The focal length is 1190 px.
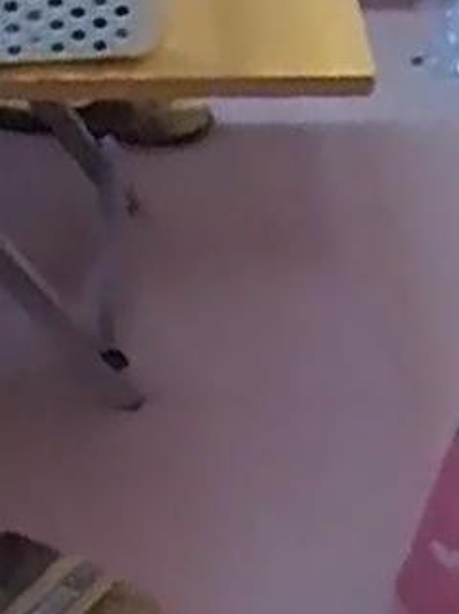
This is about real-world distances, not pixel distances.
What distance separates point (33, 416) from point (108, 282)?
0.148 meters

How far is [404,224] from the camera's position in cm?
138.7

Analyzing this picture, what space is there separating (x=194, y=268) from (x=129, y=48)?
631mm

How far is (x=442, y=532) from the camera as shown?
2.893ft

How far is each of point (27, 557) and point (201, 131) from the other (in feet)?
1.827

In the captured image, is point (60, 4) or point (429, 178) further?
point (429, 178)

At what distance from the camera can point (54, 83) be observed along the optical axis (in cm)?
62.9

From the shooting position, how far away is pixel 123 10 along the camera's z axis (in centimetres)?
57.9

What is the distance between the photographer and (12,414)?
1.106 metres

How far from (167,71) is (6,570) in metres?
0.457

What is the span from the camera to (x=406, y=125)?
4.638ft

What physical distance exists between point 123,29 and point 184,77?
6.3cm

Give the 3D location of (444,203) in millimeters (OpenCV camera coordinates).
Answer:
(244, -118, 1386)

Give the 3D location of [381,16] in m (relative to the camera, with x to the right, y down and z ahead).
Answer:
(0.177, -0.341, 1.409)

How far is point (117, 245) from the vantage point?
1.160 m

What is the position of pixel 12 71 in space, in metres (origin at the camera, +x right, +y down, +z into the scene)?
(-0.113, -0.123, 0.613)

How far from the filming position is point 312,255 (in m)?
1.354

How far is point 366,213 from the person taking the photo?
1.386 metres

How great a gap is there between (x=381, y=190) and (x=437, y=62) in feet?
0.535
